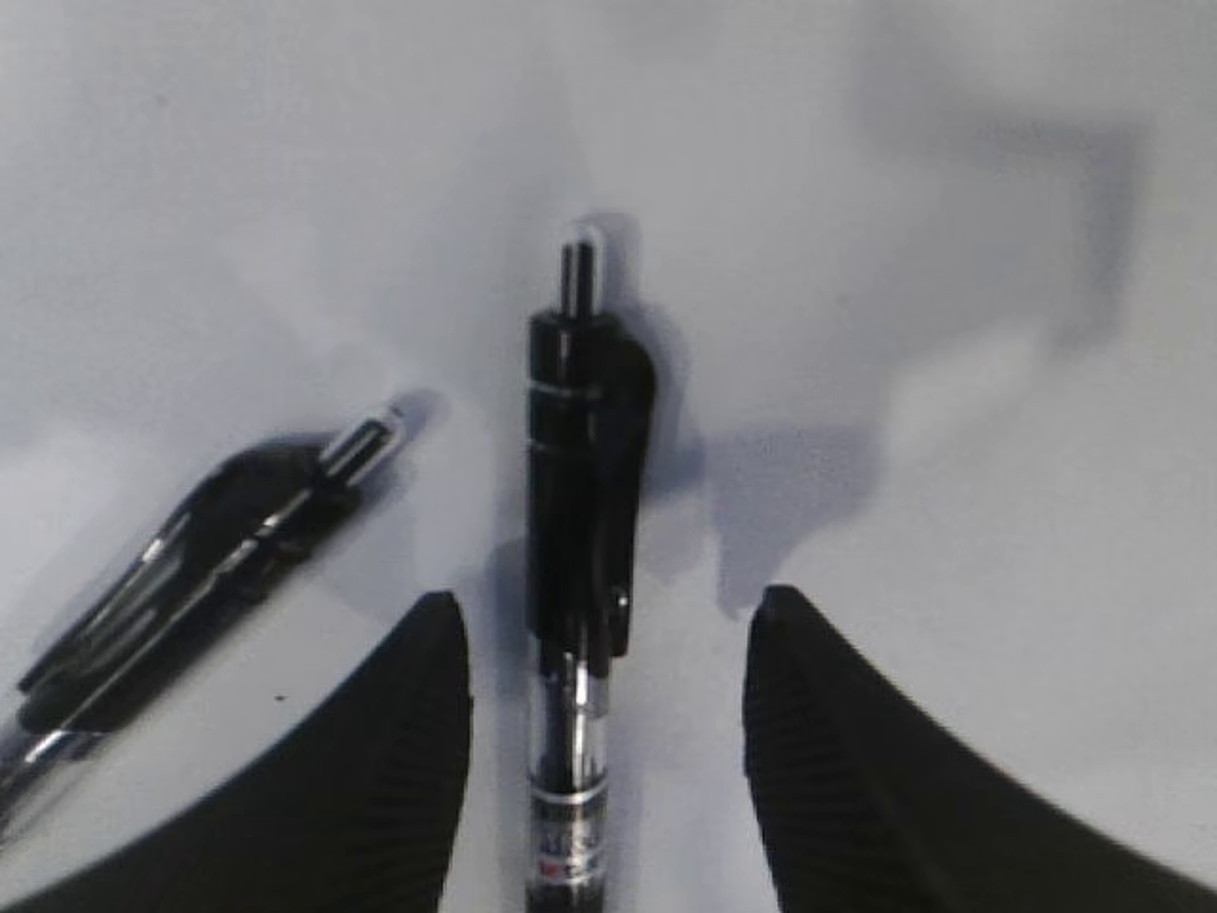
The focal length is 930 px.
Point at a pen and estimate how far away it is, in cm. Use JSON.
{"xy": [590, 369], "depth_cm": 11.6}
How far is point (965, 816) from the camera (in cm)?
7.0
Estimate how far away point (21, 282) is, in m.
0.11
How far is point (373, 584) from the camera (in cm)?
12.9
